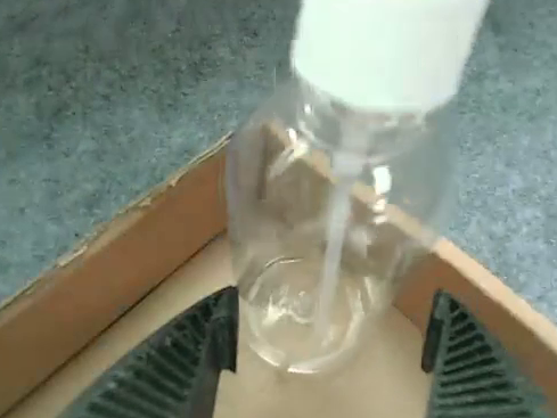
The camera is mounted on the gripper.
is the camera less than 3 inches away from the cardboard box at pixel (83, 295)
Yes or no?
No.

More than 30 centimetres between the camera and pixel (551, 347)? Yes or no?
No.

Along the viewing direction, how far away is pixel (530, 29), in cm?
Roughly 22.3 centimetres.

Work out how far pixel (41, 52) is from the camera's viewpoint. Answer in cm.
Roughly 21.1 centimetres.

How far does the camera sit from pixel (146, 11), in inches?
Roughly 8.8 inches.

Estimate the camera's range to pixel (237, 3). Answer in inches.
Roughly 8.9 inches.

